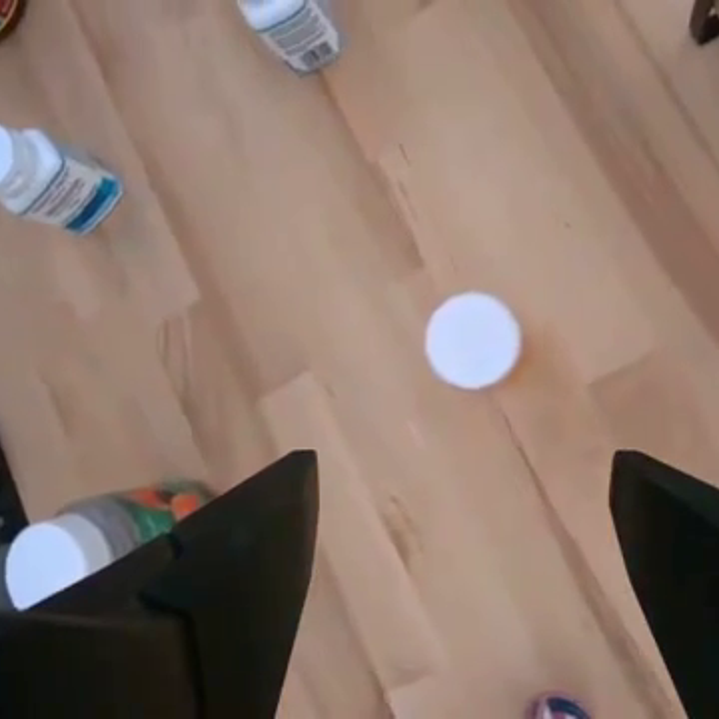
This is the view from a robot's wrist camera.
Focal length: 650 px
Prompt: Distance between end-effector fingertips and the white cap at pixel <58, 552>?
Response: Looks like 0.272 m.

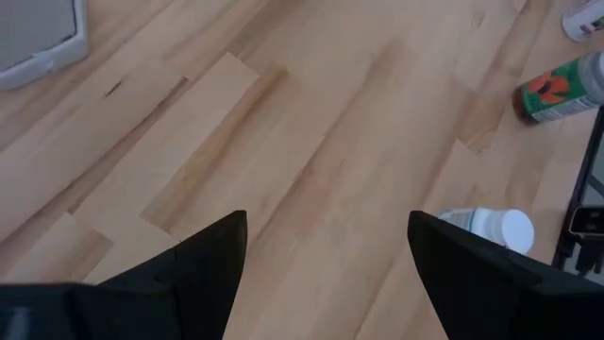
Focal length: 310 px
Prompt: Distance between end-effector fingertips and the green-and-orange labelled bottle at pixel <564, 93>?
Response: Looks like 0.415 m.

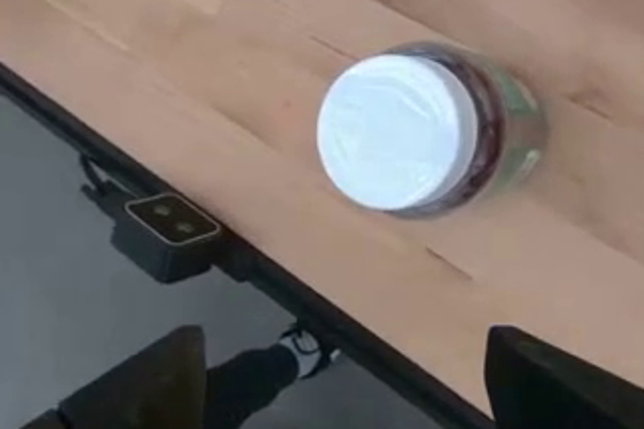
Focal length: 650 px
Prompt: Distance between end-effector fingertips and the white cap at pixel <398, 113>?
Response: Looks like 0.112 m.

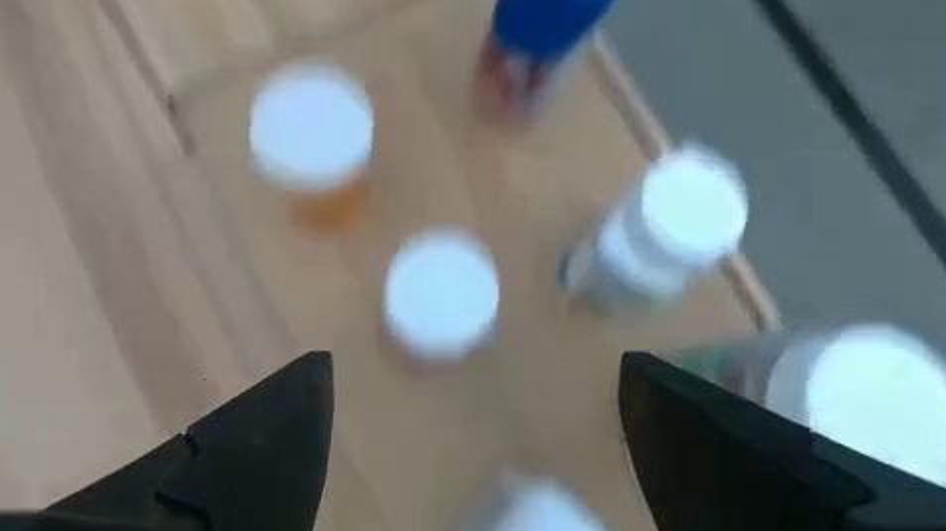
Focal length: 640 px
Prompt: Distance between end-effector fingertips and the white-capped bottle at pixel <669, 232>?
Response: Looks like 0.136 m.

